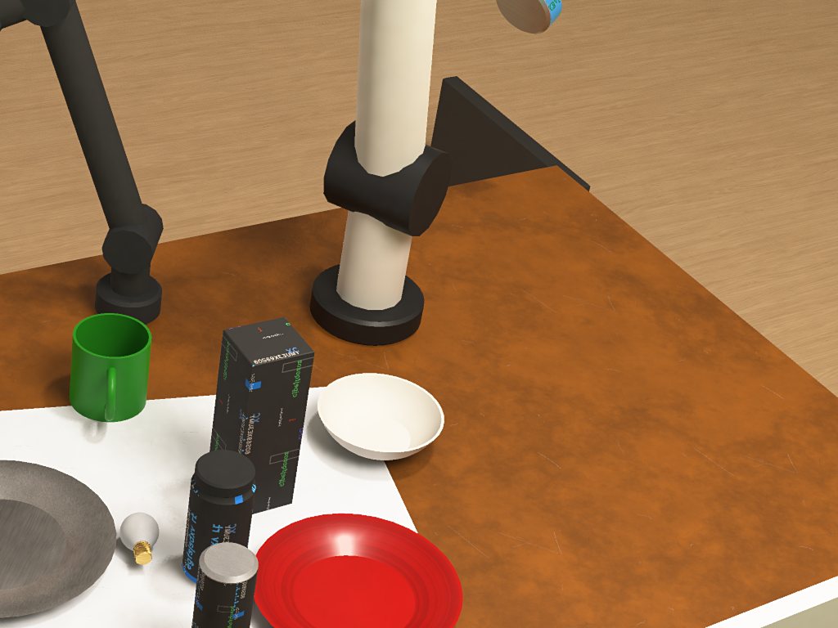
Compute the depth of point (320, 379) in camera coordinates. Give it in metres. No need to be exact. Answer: 2.1
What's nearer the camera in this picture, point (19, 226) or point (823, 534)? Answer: point (823, 534)
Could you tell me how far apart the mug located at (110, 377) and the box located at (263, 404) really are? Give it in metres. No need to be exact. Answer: 0.2
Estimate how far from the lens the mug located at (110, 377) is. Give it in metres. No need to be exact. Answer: 1.9
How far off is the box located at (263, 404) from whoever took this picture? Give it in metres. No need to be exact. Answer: 1.8
